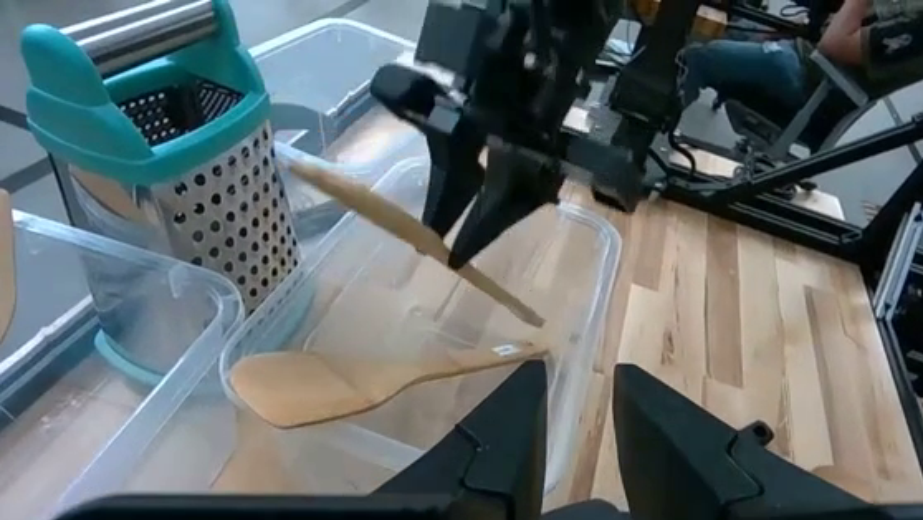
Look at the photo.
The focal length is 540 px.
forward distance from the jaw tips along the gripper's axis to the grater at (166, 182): 0.208m
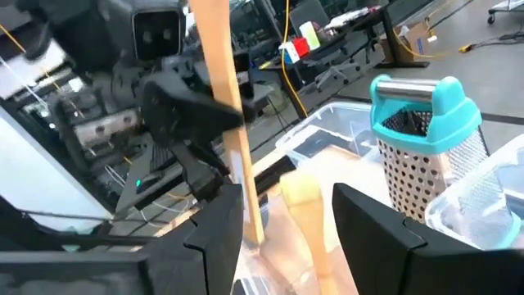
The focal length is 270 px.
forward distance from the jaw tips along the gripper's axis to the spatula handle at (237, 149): 0.098m
